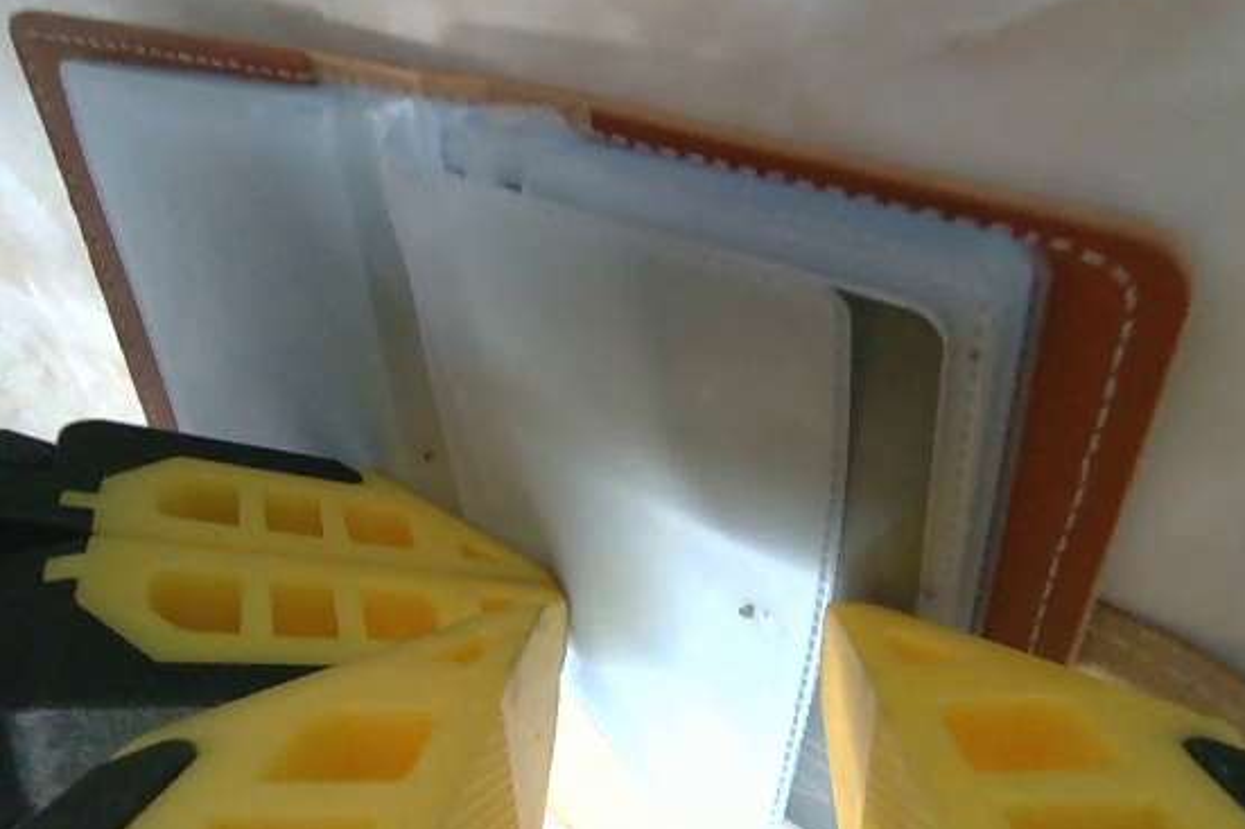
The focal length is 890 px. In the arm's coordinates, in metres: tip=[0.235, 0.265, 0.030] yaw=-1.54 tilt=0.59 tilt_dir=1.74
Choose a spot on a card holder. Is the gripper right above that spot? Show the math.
Card holder: at (1097, 364)
Going straight down, the gripper lands at: (752, 569)
Gap right in the image ≈ 0.029 m
Gap up in the image ≈ 0.037 m
Image right, in the arm's axes = (cos(yaw), sin(yaw)) = (cos(-1.54), sin(-1.54)) = (0.031, -1.000)
Image up, in the arm's axes = (-sin(yaw), cos(yaw)) = (1.000, 0.031)
Move = gap right · image right + gap up · image up = 0.029 · (0.031, -1.000) + 0.037 · (1.000, 0.031) = (0.038, -0.028) m
New position = tip + move = (0.235, 0.265) + (0.038, -0.028) = (0.273, 0.237) m
Distance to move = √(0.038² + (-0.028)²) = 0.047 m
Lined up (within 0.02 m)? 0.047 ≥ 0.02, so no
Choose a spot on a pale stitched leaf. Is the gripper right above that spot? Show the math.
Pale stitched leaf: at (640, 414)
Going straight down, the gripper lands at: (752, 569)
Gap right in the image ≈ -0.014 m
Gap up in the image ≈ 0.017 m
Image right, in the arm's axes = (cos(yaw), sin(yaw)) = (cos(-1.54), sin(-1.54)) = (0.031, -1.000)
Image up, in the arm's axes = (-sin(yaw), cos(yaw)) = (1.000, 0.031)
Move = gap right · image right + gap up · image up = -0.014 · (0.031, -1.000) + 0.017 · (1.000, 0.031) = (0.017, 0.015) m
New position = tip + move = (0.235, 0.265) + (0.017, 0.015) = (0.252, 0.280) m
Distance to move = √(0.017² + 0.015²) = 0.023 m
Lined up (within 0.02 m)? 0.023 ≥ 0.02, so no
